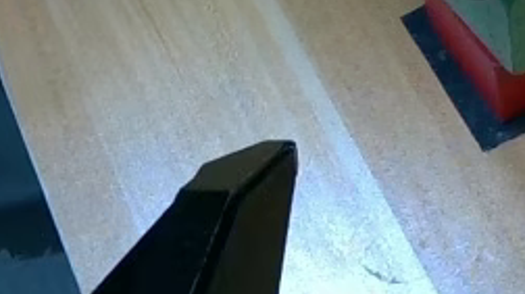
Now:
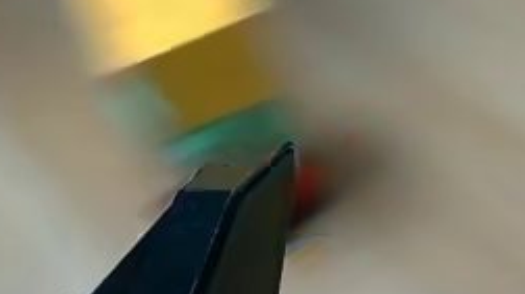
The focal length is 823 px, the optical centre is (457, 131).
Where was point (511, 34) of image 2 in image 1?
out of view
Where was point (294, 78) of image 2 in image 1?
out of view
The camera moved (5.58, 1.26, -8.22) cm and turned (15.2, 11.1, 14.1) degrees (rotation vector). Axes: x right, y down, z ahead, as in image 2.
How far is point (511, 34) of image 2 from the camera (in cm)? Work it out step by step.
Same point in image 1: out of view, so can't triangulate
Depth by eye ≈ 37.8 cm
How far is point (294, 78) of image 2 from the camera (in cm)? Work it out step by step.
Same point in image 1: out of view, so can't triangulate
Depth by eye ≈ 36.9 cm
